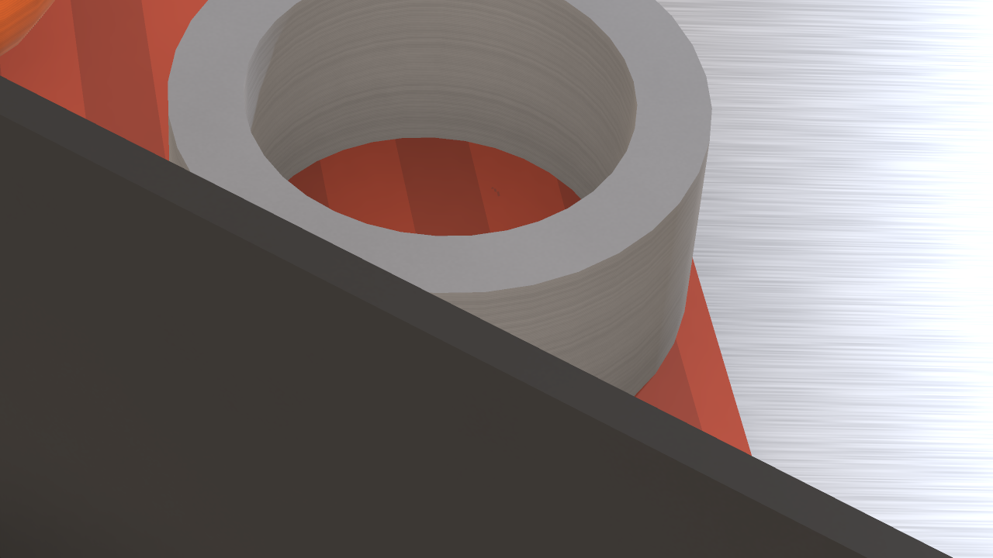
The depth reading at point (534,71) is 66.9cm.
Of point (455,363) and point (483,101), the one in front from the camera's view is point (455,363).
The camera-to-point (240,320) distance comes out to 51.4cm.
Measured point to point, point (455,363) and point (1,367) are 10.7cm apart.
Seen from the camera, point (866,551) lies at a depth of 46.5cm.
